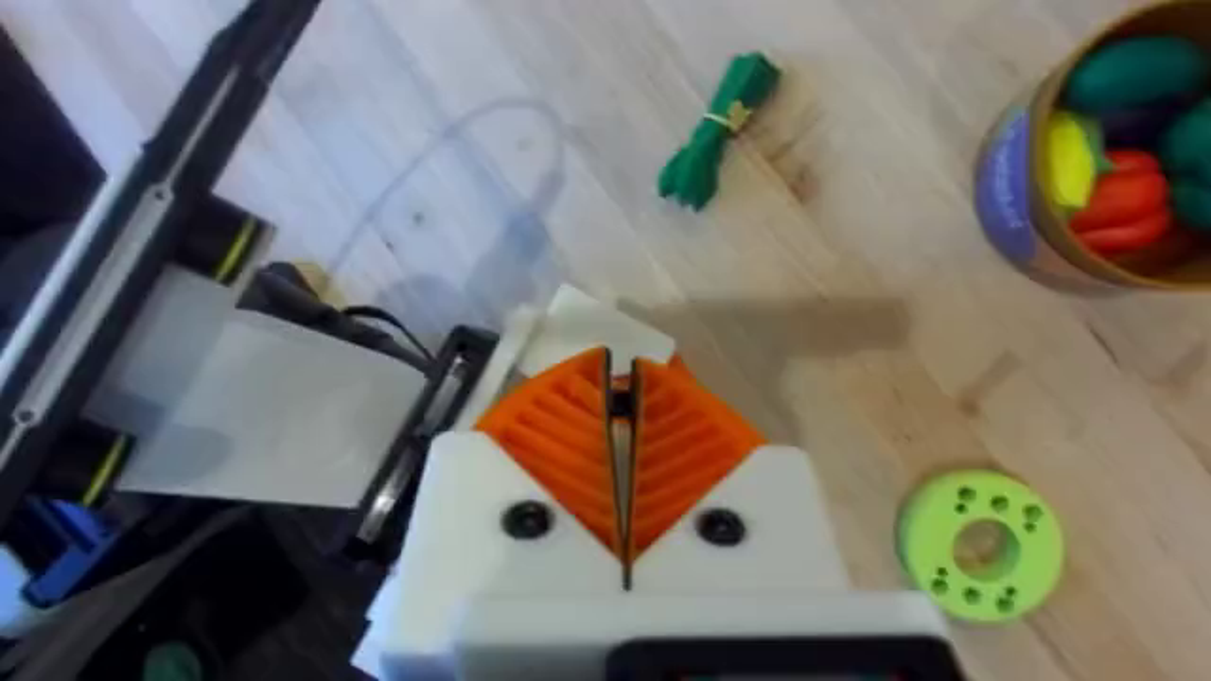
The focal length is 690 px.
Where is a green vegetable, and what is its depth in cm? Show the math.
Location: (719, 131)
Opposite edges: (676, 200), (765, 57)
Apparent span = √((765 − 676)² + (200 − 57)²) = 168 px
True span ≈ 9.7 cm
Depth = focal length × true span / apparent span = 690 × 9.7 / 168 = 39.8 cm
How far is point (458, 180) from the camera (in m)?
0.453
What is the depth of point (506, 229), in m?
0.450
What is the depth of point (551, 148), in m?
0.446
